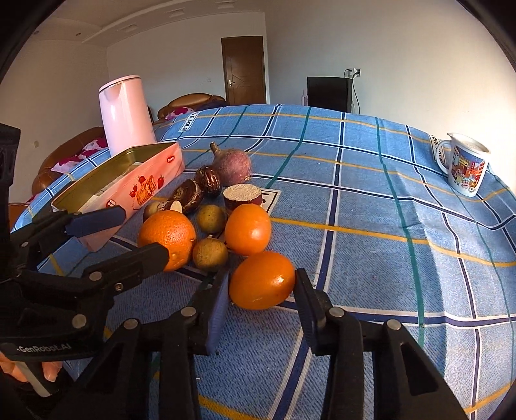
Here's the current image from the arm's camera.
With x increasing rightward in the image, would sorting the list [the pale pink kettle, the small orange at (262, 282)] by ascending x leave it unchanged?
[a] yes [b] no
[a] yes
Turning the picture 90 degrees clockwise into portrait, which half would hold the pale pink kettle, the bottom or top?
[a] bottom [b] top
[b] top
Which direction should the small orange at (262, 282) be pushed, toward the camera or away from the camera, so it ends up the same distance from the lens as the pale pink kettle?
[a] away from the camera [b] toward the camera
[a] away from the camera
